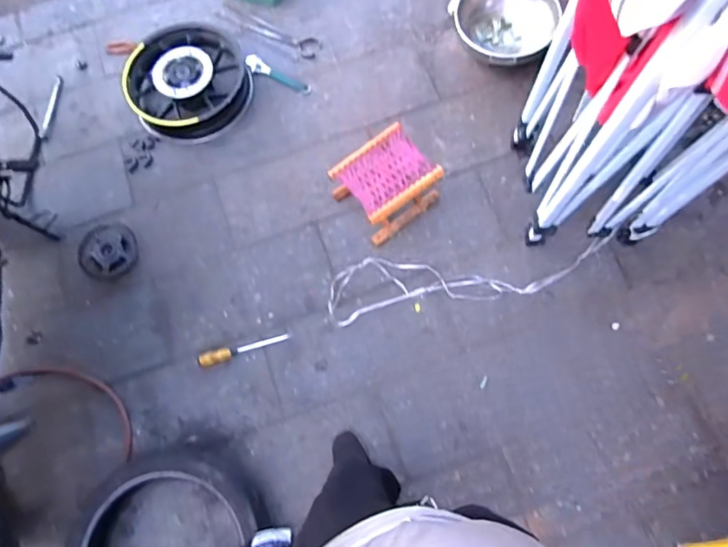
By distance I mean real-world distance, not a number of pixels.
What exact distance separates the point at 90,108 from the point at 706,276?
2.355 metres

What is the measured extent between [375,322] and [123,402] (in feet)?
2.832

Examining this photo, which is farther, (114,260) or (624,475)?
(114,260)

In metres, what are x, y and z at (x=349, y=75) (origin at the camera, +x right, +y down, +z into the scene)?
(-0.059, -0.789, 2.004)

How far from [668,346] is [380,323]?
0.956 m

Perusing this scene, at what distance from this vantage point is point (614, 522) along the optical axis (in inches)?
58.61

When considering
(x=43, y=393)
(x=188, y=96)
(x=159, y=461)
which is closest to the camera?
(x=159, y=461)

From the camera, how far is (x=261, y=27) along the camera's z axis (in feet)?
6.831

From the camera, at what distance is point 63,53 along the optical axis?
82.75 inches

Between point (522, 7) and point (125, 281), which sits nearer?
point (125, 281)

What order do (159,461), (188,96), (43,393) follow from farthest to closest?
(188,96)
(43,393)
(159,461)

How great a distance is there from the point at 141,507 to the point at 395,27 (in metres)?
1.985

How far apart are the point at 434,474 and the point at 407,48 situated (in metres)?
1.605

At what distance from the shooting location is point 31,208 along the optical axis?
1.833 meters

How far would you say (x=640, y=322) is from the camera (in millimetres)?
1666

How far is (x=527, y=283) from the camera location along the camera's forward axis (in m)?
1.700

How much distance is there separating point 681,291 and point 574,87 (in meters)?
0.839

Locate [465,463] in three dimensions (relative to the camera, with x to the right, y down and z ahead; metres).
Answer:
(0.313, 0.584, 1.527)

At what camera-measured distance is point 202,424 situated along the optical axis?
62.84 inches

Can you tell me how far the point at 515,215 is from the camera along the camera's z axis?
5.824ft

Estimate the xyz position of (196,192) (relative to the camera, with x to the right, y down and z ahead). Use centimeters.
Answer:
(-61.4, -29.4, 182.1)

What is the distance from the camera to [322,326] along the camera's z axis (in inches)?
65.80
